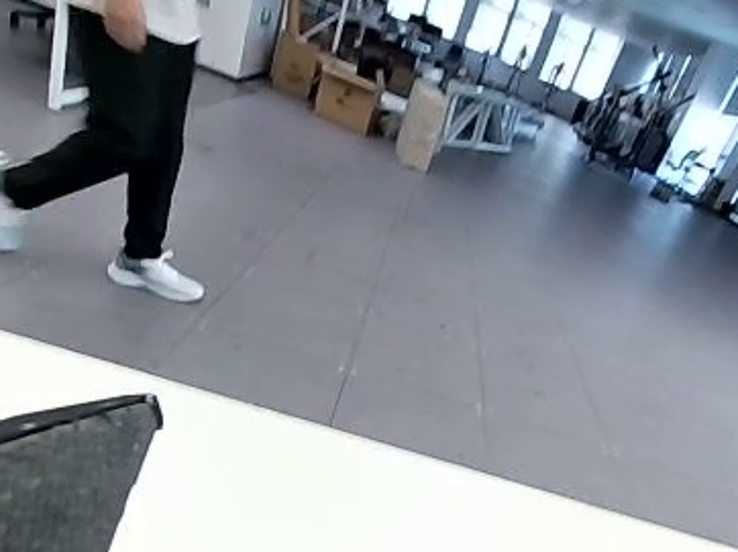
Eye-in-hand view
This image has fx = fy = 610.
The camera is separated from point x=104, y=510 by 0.092 m.
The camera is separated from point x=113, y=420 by 0.094 m.
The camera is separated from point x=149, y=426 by 0.105 m.
